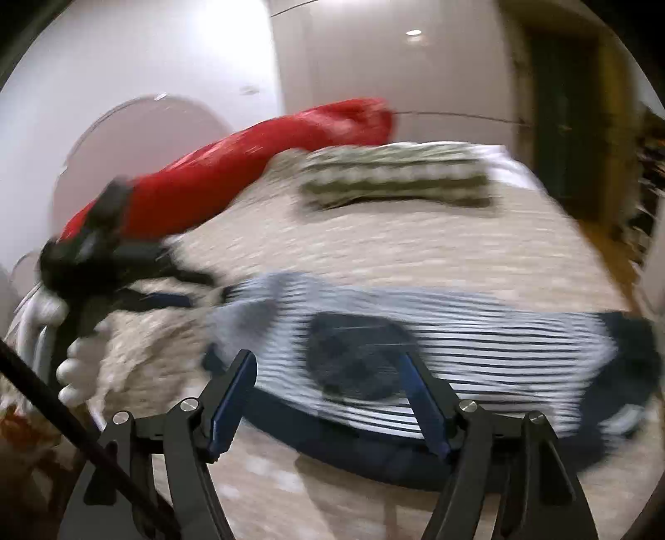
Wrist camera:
Is the distance from the camera to the pants near x=478, y=345 greater than the distance to the beige dotted bedspread near x=416, y=249?
[A] No
[B] Yes
A
Need to know the nearer one: the point at x=181, y=308 or the red cushion near x=249, y=166.
[A] the red cushion near x=249, y=166
[B] the point at x=181, y=308
B
how far away is the point at x=399, y=272 from the camera in this shot
[A] 62 cm
[B] 133 cm
[C] 13 cm
[D] 29 cm
D
How much farther from the camera is the point at x=270, y=112 than the point at x=538, y=344?
[A] 385 cm
[B] 182 cm
[C] 86 cm
B
